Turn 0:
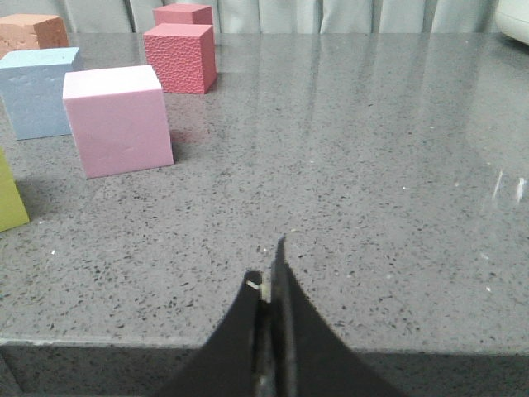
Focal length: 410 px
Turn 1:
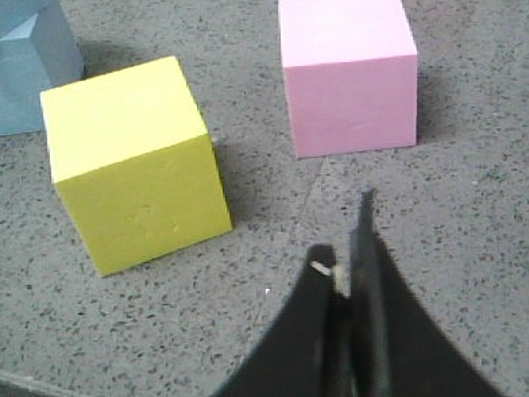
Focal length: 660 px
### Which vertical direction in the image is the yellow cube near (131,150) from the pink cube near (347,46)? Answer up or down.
down

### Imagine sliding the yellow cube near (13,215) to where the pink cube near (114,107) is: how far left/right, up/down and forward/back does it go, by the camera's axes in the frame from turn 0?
right 4.7 cm, up 7.0 cm and forward 3.1 cm

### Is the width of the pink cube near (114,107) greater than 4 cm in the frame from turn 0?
yes

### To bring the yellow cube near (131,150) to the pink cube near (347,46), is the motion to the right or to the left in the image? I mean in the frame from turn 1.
right

